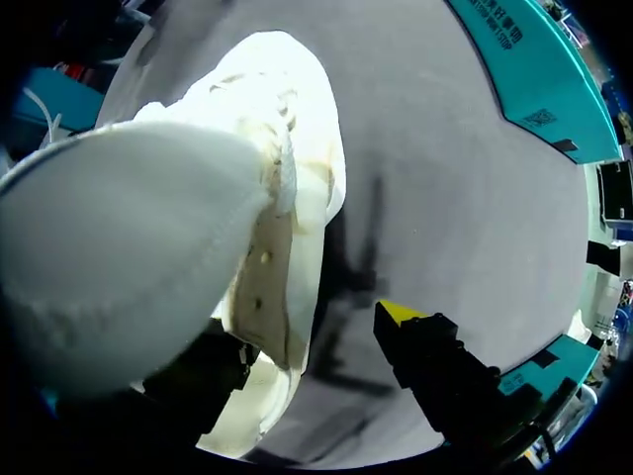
the surface at <373, 169> → the surface at <379, 280> length: 8.9 centimeters
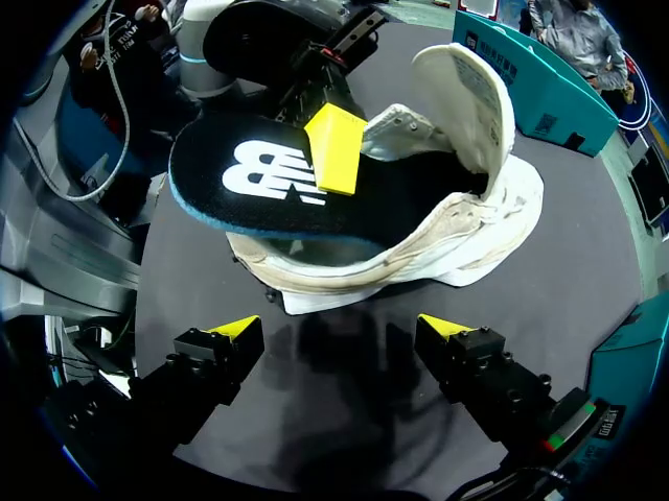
the surface at <367, 197> → the surface at <423, 257> length: 4.2 centimeters
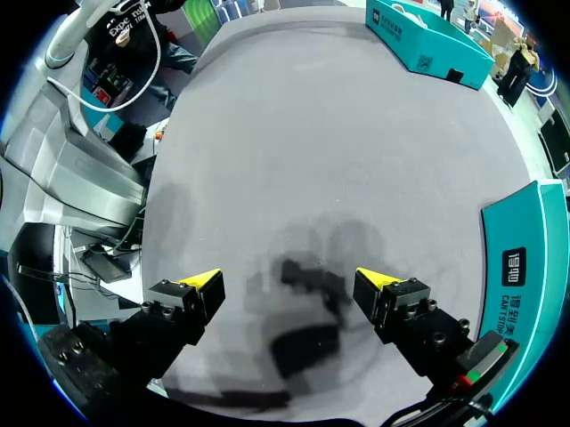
the surface at <255, 135> → the surface at <334, 174> length: 14.9 centimeters
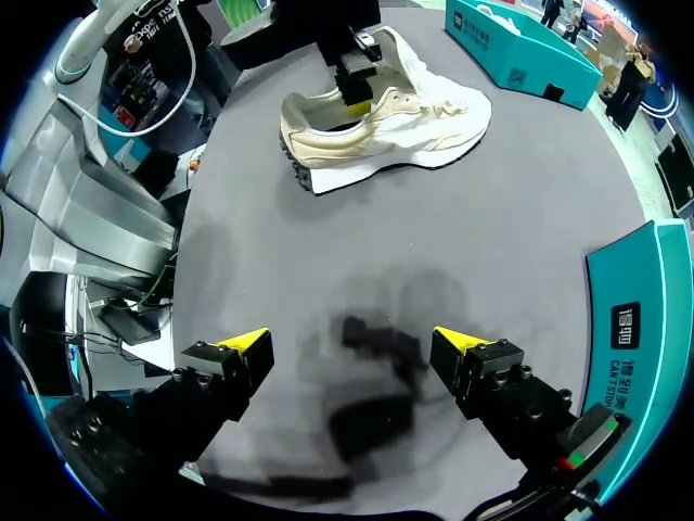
the surface at <278, 416> → the surface at <440, 199> length: 32.7 centimeters
